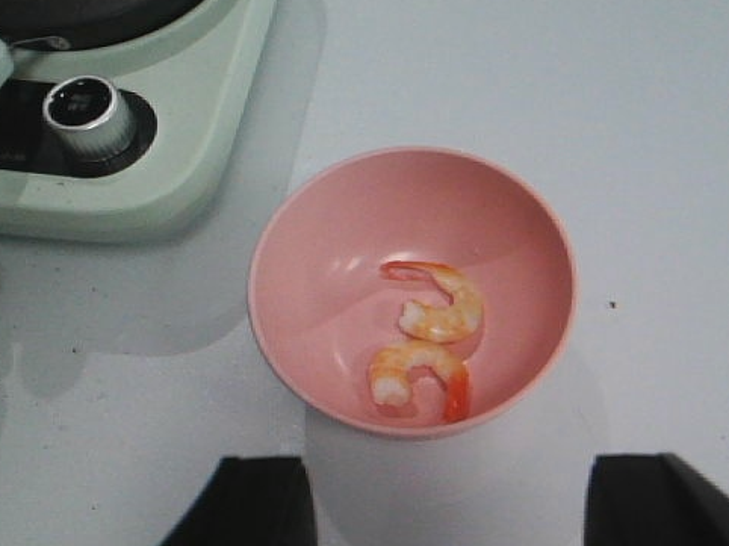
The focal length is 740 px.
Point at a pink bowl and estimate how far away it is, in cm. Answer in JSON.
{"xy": [409, 203], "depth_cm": 35.0}
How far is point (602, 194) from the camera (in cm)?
39.8
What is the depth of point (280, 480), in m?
0.105
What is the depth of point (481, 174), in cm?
33.6
